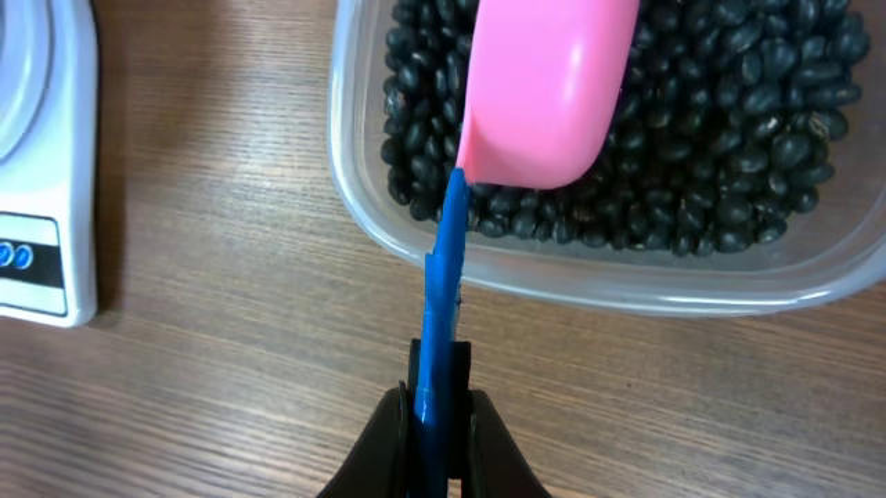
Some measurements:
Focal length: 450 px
Work out how far the gripper fingertips are from the small white rectangular kitchen scale at pixel (47, 26). (in cm)
Around 26.9 cm

Looking at this frame, should the TCP go left to align with the pink scoop at pixel (540, 137)? True or false?
False

After going 2 cm forward, am I still short of the pink scoop at pixel (540, 137)? True or false?
True

